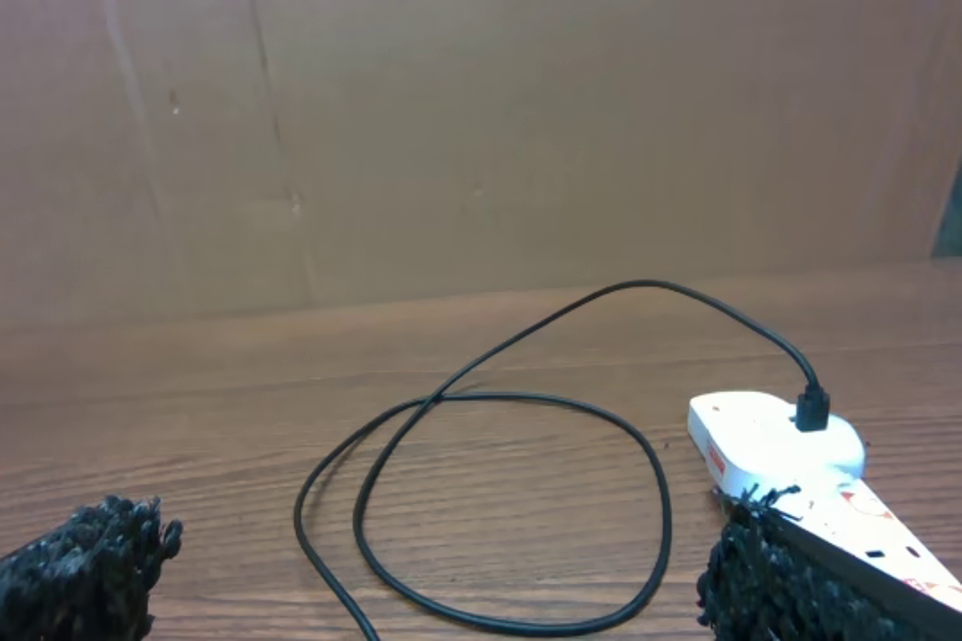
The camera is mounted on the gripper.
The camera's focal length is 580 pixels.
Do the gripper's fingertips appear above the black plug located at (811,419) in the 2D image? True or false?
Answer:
False.
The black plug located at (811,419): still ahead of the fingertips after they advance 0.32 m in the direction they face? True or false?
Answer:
False
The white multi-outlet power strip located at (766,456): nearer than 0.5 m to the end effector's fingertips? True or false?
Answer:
True
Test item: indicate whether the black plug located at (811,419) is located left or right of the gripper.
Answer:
For the black plug located at (811,419), it's right.
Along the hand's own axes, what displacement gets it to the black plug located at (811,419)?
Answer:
Go 0.186 m right, 0.097 m down and 0.173 m forward.
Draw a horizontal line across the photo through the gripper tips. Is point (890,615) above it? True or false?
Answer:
False.
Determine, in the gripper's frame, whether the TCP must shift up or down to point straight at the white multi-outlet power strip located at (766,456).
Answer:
Go down.
